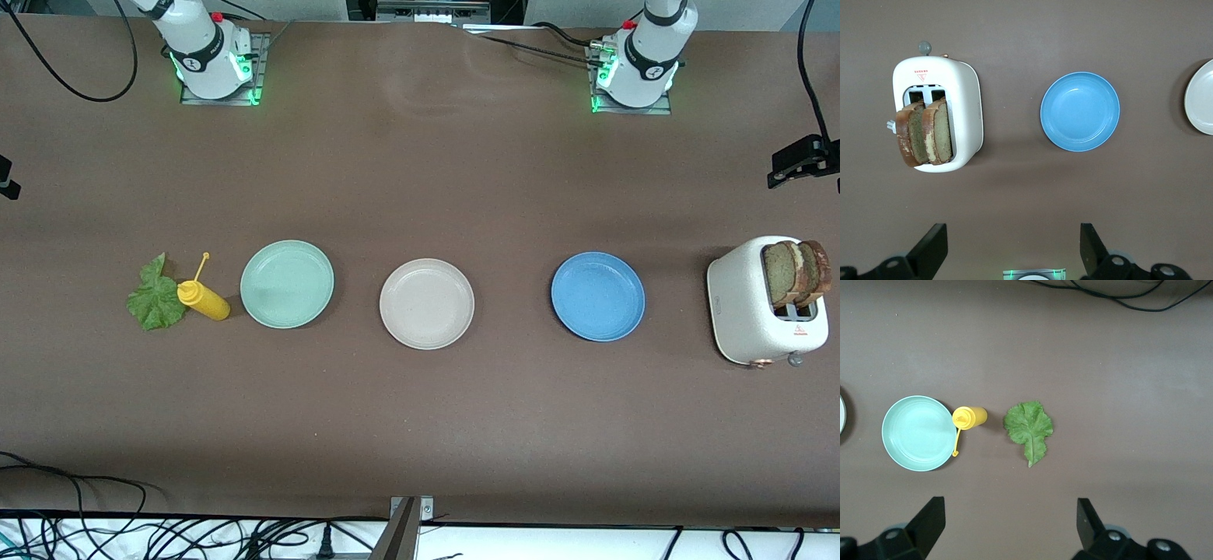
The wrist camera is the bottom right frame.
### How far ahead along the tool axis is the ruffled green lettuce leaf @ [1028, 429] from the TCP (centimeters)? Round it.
42 centimeters

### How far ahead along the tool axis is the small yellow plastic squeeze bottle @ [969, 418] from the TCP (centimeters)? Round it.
29 centimeters

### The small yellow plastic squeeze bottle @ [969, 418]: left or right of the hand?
left

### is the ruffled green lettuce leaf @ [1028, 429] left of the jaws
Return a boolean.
false

